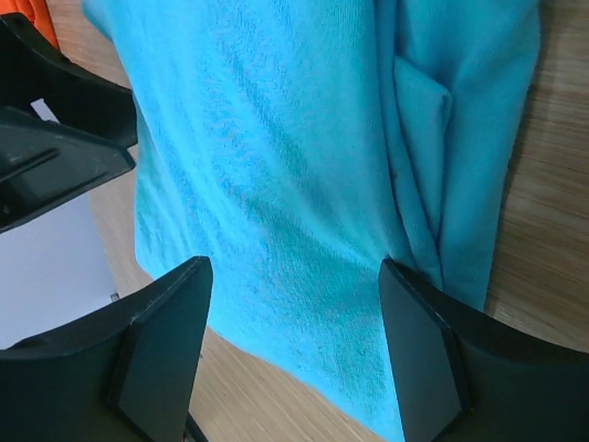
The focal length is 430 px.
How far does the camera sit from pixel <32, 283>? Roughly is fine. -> 78 cm.
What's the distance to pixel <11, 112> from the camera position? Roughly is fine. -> 21 cm.
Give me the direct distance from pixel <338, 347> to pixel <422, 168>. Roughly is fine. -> 8 cm.
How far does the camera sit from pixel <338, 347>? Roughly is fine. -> 17 cm.
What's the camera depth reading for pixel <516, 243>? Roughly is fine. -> 11 cm.
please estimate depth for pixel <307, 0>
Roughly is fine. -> 11 cm.
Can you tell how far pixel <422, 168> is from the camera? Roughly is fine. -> 11 cm.
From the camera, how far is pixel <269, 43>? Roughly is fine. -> 13 cm.
